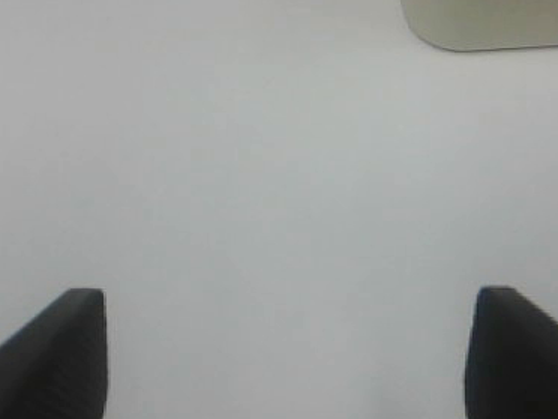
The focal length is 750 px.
Question: Tell me the distance from the viewpoint to the point at (260, 358). Give it in inches.
Answer: Approximately 12.8 inches.

Question: the camera and the point at (231, 221) less than 6 inches apart?
Answer: No.

Question: I want to know how far the point at (89, 90) is from the camera. Give it in inches.
Answer: Approximately 15.3 inches.

Question: The point at (320, 78) or the point at (183, 295), which one's closer?
Answer: The point at (183, 295).

Question: How far would I have to move to get from the point at (447, 6) to the point at (231, 221) in a straight line? Give it in inches.
Answer: Approximately 6.0 inches.

